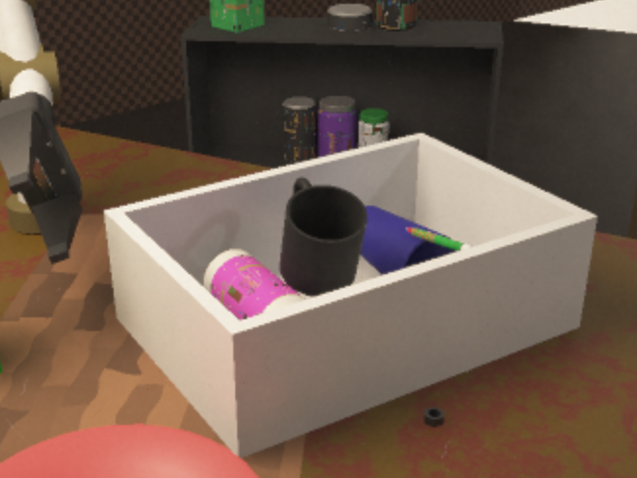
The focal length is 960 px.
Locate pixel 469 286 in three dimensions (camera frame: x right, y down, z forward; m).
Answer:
(0.131, 0.042, 0.841)

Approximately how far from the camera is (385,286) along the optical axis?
0.784 metres

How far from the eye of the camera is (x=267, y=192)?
99.2 centimetres

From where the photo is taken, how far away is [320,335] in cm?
76.6

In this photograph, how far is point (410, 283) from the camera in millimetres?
799

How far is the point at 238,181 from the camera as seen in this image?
974mm

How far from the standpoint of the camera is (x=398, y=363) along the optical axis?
0.830 m

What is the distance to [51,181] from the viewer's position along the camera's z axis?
37.50 inches

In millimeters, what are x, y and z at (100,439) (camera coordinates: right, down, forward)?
(-175, 162, 759)

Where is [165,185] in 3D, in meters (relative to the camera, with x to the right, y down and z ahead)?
(-0.202, -0.071, 1.268)

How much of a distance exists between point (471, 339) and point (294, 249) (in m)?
0.179

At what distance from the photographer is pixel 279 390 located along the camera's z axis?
0.765 metres

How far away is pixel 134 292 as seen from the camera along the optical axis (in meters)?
0.895
